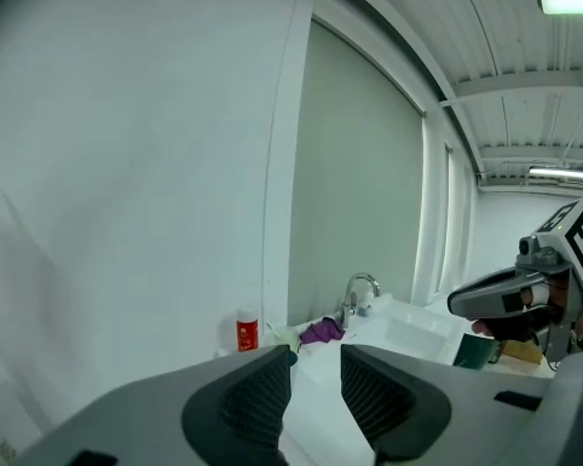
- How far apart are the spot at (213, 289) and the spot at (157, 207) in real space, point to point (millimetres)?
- 259 mm.
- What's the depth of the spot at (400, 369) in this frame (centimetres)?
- 5.5 cm.
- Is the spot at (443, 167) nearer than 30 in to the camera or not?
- No.
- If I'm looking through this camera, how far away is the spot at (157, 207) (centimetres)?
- 41.7 cm.
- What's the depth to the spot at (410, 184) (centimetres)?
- 137.2 cm.
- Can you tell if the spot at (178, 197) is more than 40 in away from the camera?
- No.
